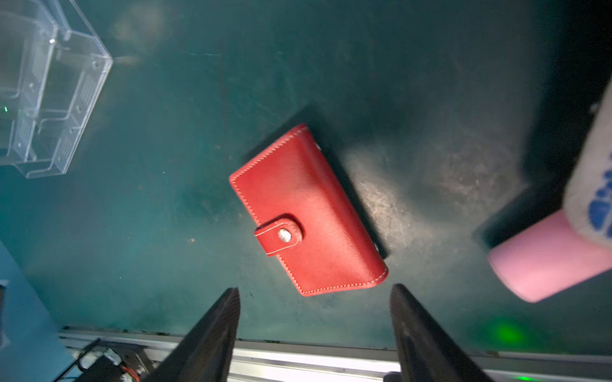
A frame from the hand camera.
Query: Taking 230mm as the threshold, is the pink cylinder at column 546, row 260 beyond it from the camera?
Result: no
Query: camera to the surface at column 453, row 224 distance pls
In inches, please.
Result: about 5.0in
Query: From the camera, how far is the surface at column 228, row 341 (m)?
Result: about 0.092m
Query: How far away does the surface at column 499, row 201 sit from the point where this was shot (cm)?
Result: about 11.4cm
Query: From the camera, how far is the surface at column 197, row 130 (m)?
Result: about 0.175m
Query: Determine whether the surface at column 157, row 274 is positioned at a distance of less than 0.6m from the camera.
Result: yes
